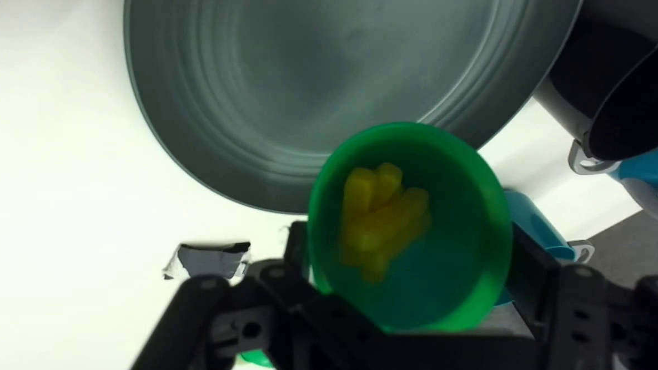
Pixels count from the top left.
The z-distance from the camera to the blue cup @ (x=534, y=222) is 16.3 inches.
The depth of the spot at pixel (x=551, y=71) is 10.4 inches.
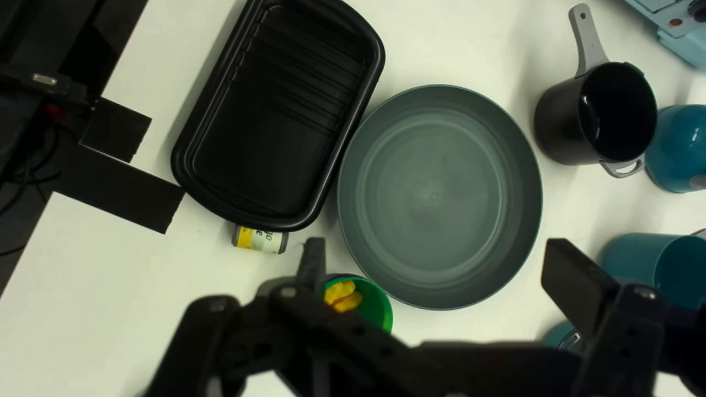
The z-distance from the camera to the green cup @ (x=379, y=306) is 15.3 inches.
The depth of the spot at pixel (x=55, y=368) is 14.9 inches.
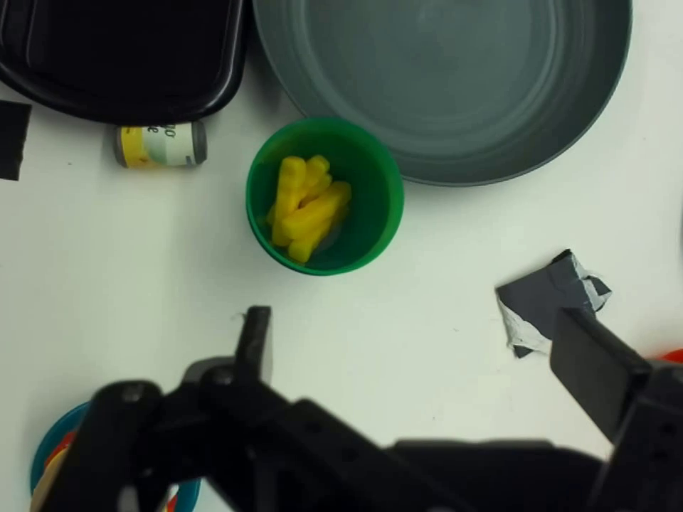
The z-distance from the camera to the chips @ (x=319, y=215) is 11.4 inches.
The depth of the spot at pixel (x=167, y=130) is 12.1 inches.
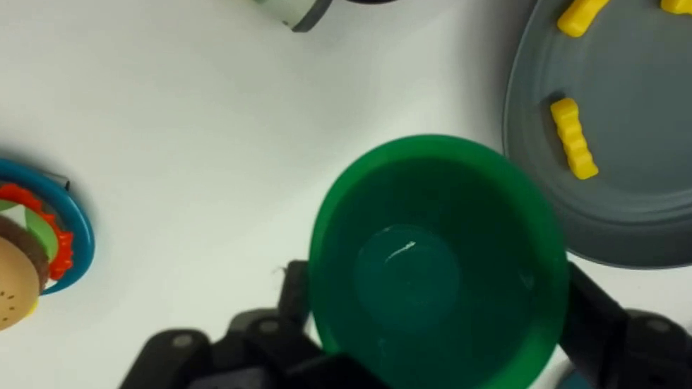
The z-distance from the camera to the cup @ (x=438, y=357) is 6.5 inches.
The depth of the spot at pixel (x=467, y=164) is 6.3 inches.
